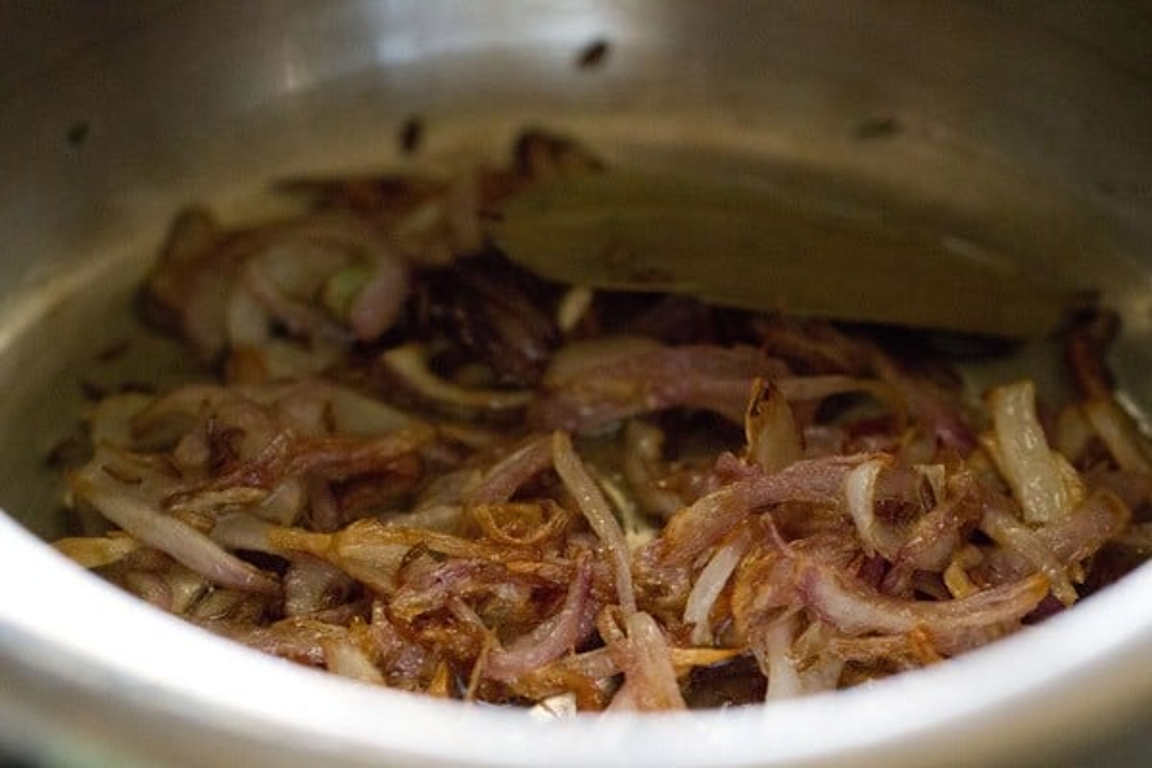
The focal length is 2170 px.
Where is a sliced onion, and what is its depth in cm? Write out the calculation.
Pixel: (914, 613)
Endpoints: (805, 601), (1032, 609)
Apparent span = √((1032 − 805)² + (609 − 601)²) = 227 px
True span ≈ 2.8 cm
Distance = focal length × true span / apparent span = 2170 × 2.8 / 227 = 26.8 cm
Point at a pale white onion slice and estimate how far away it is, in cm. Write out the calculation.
Pixel: (1028, 456)
Endpoints: (1003, 386), (1053, 519)
Apparent span = √((1053 − 1003)² + (519 − 386)²) = 142 px
True span ≈ 1.9 cm
Distance = focal length × true span / apparent span = 2170 × 1.9 / 142 = 29.0 cm
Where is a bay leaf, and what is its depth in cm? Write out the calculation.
Pixel: (772, 256)
Endpoints: (502, 210), (1072, 302)
Apparent span = √((1072 − 502)² + (302 − 210)²) = 577 px
True span ≈ 8.9 cm
Distance = focal length × true span / apparent span = 2170 × 8.9 / 577 = 33.5 cm
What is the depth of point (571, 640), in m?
0.273
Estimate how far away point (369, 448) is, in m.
0.301
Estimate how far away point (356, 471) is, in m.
0.300
